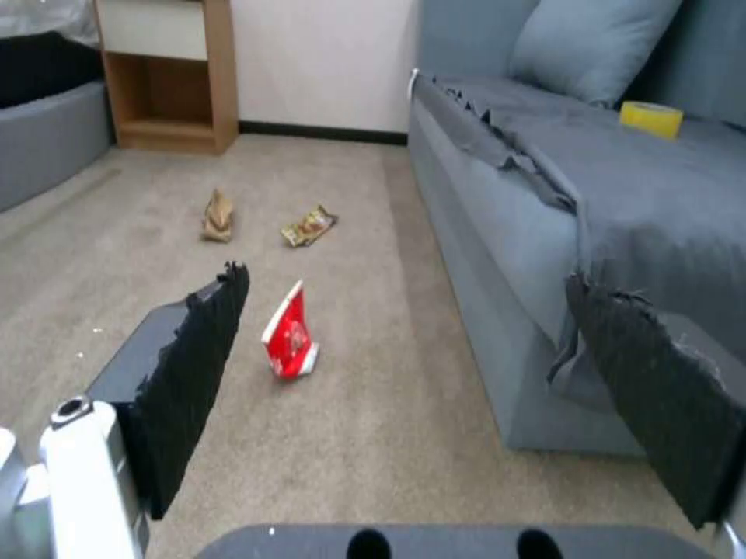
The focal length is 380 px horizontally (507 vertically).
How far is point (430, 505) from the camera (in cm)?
52.7
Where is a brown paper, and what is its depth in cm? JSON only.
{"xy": [218, 212], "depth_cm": 104.0}
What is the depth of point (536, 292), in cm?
48.0
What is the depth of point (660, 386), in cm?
8.6
